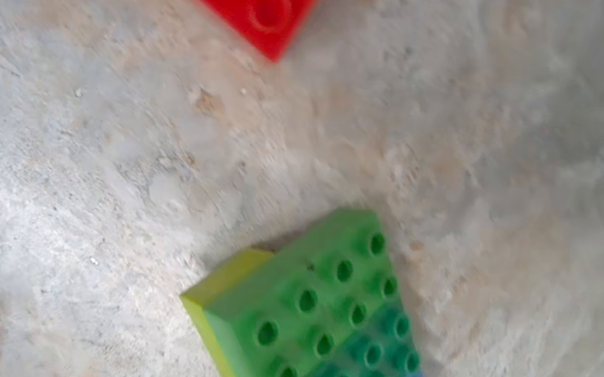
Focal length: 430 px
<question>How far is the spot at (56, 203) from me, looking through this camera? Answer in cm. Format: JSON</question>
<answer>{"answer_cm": 15}</answer>
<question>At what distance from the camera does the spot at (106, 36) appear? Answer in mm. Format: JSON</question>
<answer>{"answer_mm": 148}</answer>
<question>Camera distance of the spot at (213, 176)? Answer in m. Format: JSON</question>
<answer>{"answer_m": 0.16}</answer>
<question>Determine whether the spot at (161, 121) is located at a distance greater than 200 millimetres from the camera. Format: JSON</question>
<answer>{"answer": false}</answer>
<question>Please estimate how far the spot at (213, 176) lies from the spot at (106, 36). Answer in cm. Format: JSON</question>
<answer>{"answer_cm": 5}</answer>
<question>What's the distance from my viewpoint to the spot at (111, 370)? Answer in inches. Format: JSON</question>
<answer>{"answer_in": 7}</answer>
